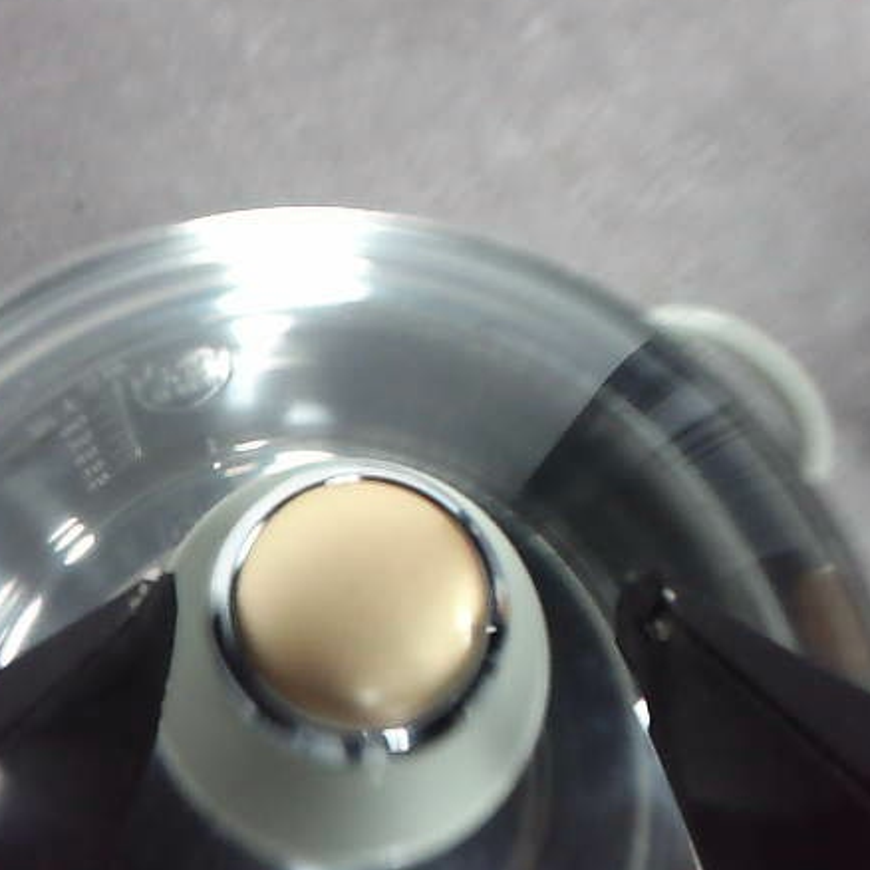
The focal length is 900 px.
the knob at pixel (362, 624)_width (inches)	1.6
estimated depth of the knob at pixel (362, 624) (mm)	137
